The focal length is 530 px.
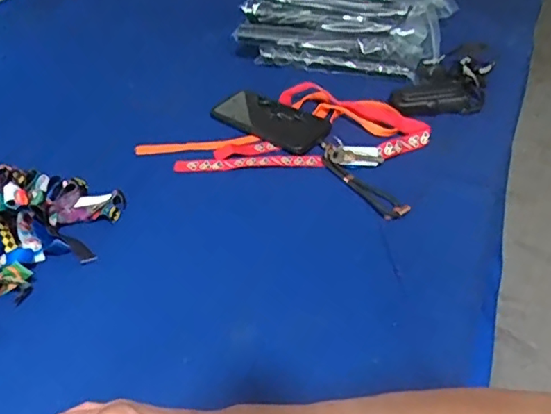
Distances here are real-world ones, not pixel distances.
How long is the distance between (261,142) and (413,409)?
43.4 centimetres

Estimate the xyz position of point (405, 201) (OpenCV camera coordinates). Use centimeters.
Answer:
(15.4, -0.6, 63.2)

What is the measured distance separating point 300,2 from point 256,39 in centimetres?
9.0

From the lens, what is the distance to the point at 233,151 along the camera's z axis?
27.62 inches

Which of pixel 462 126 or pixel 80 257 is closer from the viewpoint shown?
pixel 80 257

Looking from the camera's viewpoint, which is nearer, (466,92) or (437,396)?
(437,396)

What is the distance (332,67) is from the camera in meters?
0.86

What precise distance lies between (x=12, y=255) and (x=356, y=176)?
396 millimetres

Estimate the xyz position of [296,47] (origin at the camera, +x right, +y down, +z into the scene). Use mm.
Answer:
(34, -256, 858)

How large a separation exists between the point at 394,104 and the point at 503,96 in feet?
0.67

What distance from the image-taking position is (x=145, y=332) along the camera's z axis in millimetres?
504

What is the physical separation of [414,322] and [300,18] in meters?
0.54

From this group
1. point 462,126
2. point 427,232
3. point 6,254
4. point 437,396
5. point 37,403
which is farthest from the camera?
point 462,126

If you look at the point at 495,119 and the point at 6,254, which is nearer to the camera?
the point at 6,254

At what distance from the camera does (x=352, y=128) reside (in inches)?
30.26

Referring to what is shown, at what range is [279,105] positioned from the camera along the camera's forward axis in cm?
77.7

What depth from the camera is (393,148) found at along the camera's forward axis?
696 mm

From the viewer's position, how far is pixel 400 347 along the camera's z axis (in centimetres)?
49.5

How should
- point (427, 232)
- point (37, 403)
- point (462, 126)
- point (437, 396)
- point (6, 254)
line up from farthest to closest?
point (462, 126) → point (427, 232) → point (6, 254) → point (37, 403) → point (437, 396)

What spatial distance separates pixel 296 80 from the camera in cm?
89.7

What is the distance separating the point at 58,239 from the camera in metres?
0.58

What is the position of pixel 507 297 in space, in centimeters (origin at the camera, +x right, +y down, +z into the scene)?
(63.5, 24.8, 146.3)

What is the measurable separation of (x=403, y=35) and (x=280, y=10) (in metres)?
0.20
